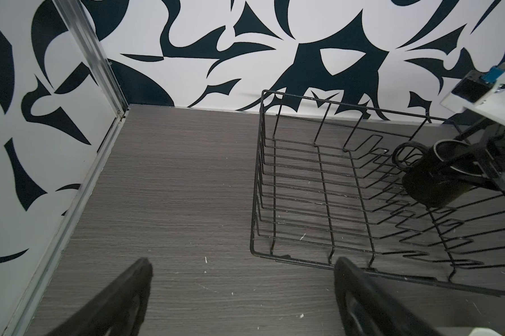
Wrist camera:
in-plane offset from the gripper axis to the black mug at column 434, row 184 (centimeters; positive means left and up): [-33.8, -9.0]
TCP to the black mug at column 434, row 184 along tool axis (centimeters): 21.2
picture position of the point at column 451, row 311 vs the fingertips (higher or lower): lower
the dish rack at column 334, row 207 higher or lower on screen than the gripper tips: higher
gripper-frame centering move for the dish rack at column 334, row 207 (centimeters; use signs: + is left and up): [-20.6, -17.7]
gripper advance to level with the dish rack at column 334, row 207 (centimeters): 26.1
